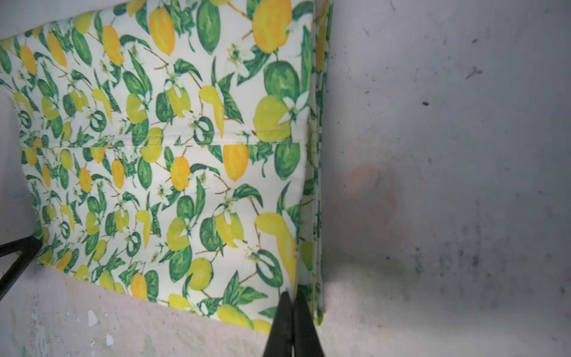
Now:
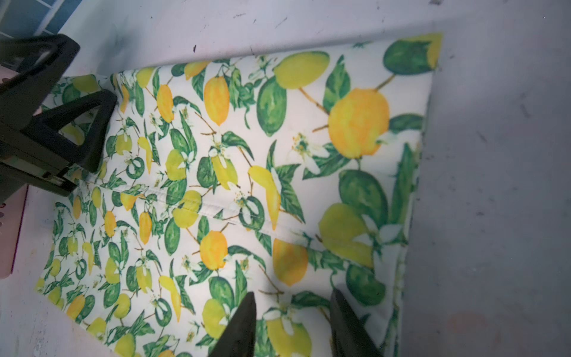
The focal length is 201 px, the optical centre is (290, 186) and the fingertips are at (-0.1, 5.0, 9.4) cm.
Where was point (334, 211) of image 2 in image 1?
[262, 105]
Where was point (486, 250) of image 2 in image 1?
[370, 118]
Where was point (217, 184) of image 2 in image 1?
[174, 115]
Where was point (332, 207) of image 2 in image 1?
[261, 102]
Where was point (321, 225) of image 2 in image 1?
[255, 121]
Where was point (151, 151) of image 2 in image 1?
[109, 101]
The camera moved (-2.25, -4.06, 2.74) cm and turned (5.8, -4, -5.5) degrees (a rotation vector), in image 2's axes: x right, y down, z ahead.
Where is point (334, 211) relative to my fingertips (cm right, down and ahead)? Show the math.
In image 1: (262, 105)
Lens distortion: small, but non-square pixels can throw off triangulation
Depth by eye ≈ 9.3 cm
Right of the camera = (x - centre x) · depth / focal length = (334 - 290) · 9.3 / 201 = 2.0 cm
Down from the camera = (y - centre y) · depth / focal length = (211 - 186) · 9.3 / 201 = 1.2 cm
From the fingertips = (right, down, depth) - fingertips = (2.0, 1.2, 9.3) - (-0.1, 5.0, 9.4) = (2.1, -3.8, -0.1) cm
If I closed now, would that point be between the fingertips? no
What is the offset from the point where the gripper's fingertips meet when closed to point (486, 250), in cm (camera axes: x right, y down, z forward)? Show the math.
In image 1: (370, 118)
Lens distortion: small, but non-square pixels can throw off triangulation
Depth by eye ≈ 7.6 cm
Right of the camera ≈ 7.4 cm
Down from the camera ≈ 2.2 cm
From the fingertips = (right, down, depth) - fingertips = (7.4, 2.2, 7.6) - (-0.1, 5.0, 9.4) = (7.5, -2.8, -1.8) cm
If I closed now, would that point be between the fingertips? no
